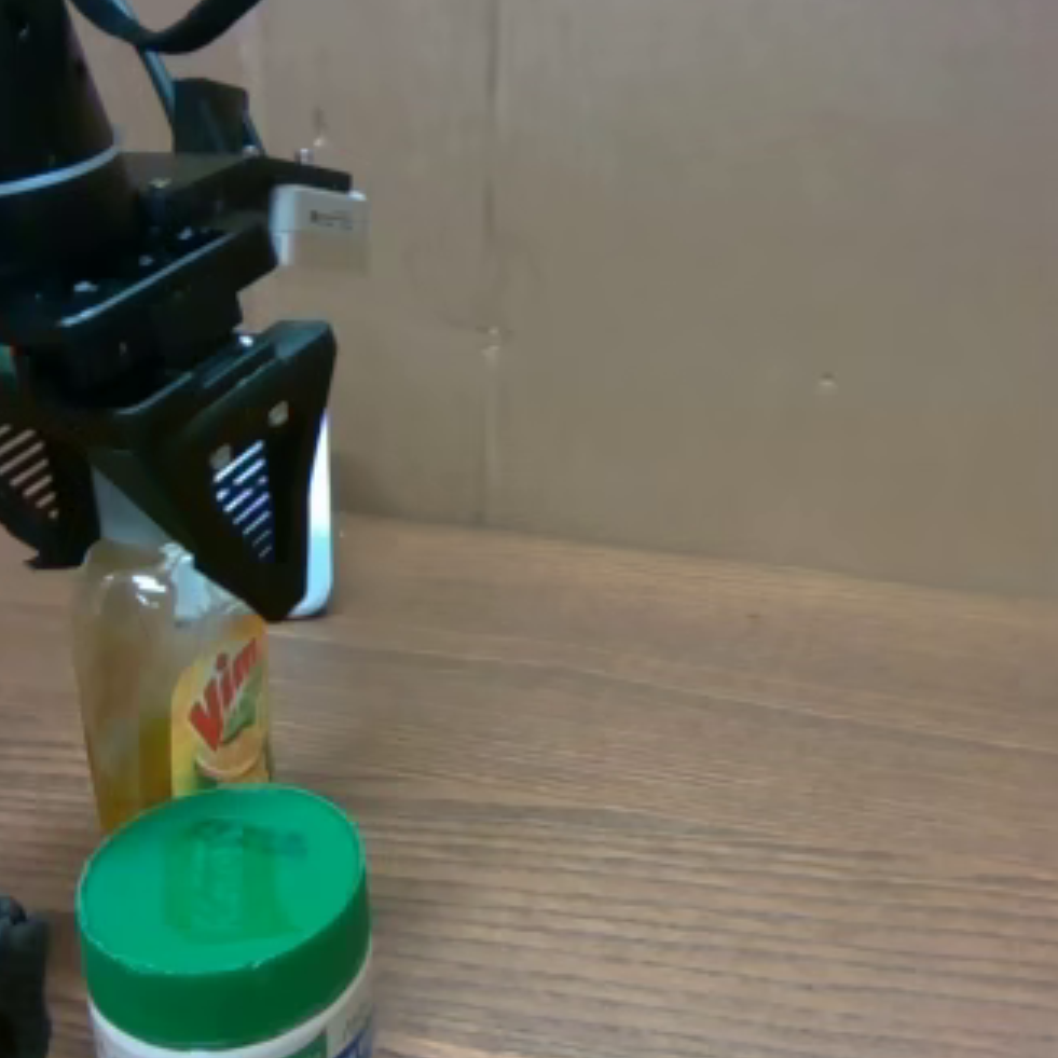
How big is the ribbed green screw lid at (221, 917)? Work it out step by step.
Real size: about 6.1 cm
Edges: (82, 931), (366, 903)
Size in pixels = sqrt((366 - 82)^2 + (931 - 903)^2) = 285 px
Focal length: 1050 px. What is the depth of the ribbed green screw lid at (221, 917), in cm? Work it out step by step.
Depth = focal length * real size / size in pixels = 1050 * 6.1 / 285 = 22.5 cm
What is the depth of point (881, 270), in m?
0.558
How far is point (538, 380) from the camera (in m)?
0.618
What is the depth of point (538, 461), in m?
0.638
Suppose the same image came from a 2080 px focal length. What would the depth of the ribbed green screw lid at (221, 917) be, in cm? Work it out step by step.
Depth = focal length * real size / size in pixels = 2080 * 6.1 / 285 = 44.5 cm
